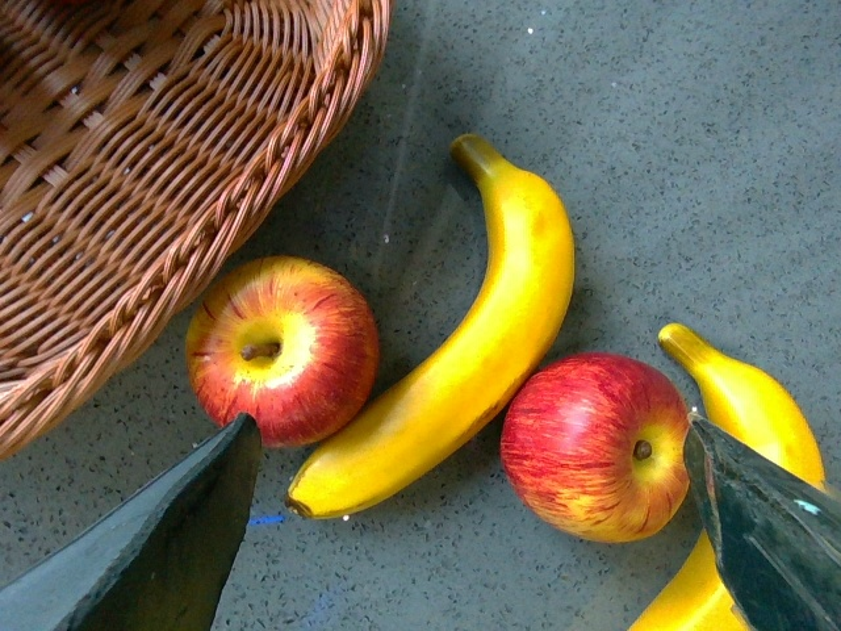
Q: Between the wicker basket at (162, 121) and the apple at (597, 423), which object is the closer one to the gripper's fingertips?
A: The apple.
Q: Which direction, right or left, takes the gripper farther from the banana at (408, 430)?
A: Right.
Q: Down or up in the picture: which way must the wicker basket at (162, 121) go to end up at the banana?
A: Down.
